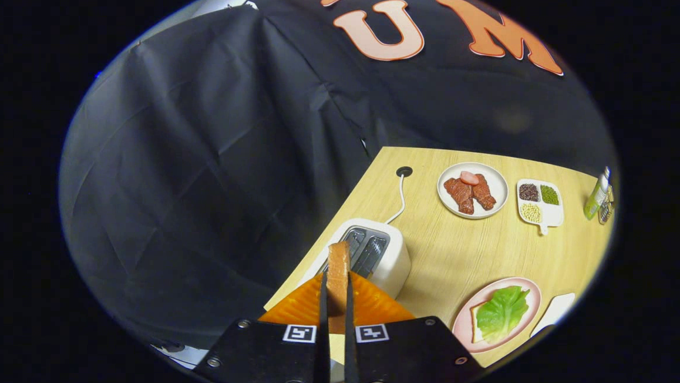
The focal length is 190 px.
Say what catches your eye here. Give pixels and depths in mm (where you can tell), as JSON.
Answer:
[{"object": "white two-slot toaster", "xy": [386, 261], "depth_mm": 250}, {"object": "pale wooden table", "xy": [461, 249], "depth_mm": 354}, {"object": "green lettuce leaf", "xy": [502, 313]}, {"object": "pink round plate", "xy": [466, 321]}]

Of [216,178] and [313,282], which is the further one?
[216,178]

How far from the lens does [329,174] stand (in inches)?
39.15

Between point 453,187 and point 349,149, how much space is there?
653mm

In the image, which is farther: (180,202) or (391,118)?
(391,118)

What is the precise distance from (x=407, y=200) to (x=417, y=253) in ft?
0.629

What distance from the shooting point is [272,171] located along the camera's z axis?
807 millimetres

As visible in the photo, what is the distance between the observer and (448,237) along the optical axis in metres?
0.392

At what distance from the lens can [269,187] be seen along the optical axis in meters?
0.808

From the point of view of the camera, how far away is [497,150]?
544 millimetres

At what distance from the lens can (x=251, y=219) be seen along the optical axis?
75.4 centimetres

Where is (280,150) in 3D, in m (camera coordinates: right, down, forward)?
(-0.265, -0.212, 0.824)

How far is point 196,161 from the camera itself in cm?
57.2

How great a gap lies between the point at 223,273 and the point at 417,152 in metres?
0.975

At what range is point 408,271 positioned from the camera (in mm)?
347

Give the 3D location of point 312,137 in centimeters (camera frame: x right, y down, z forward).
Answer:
(-13.7, -30.5, 91.3)

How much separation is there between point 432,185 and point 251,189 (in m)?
0.683

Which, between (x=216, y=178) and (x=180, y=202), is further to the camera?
(x=216, y=178)
